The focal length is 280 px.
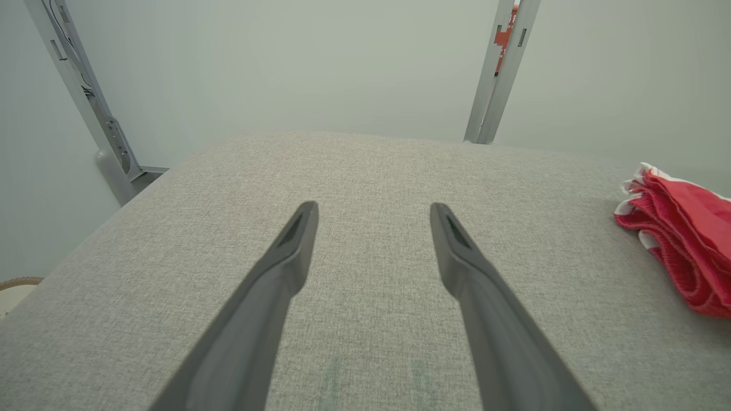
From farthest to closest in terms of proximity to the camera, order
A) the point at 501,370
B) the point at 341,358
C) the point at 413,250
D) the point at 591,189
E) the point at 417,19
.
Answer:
1. the point at 417,19
2. the point at 591,189
3. the point at 413,250
4. the point at 341,358
5. the point at 501,370

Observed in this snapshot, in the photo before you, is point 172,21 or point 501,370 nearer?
point 501,370

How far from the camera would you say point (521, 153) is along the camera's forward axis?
397mm

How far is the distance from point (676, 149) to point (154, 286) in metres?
1.09

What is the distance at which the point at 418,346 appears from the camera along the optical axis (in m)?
0.17

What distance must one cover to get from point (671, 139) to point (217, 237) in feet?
3.33

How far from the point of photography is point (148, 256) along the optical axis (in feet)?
0.73

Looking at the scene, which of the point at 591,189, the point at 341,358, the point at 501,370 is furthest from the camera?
the point at 591,189

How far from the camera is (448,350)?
0.17m

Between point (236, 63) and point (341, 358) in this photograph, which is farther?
point (236, 63)

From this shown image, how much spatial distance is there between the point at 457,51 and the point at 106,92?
911 mm

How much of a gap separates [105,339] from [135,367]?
0.03 meters

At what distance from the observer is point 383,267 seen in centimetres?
21.3

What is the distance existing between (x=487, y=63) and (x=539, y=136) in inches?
9.48

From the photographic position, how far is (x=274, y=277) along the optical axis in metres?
0.07

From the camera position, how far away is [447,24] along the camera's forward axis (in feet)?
1.89

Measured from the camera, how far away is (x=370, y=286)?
19.9 cm

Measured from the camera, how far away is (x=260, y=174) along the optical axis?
0.32 metres

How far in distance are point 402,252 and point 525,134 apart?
2.090 ft

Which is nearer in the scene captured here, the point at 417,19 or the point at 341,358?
the point at 341,358

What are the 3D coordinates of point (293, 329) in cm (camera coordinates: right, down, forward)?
(-4.6, 8.5, 17.6)

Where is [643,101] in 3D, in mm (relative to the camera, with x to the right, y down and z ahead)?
(652, -220, 624)

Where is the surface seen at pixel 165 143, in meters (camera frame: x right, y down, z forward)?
(-0.591, -0.154, 0.803)
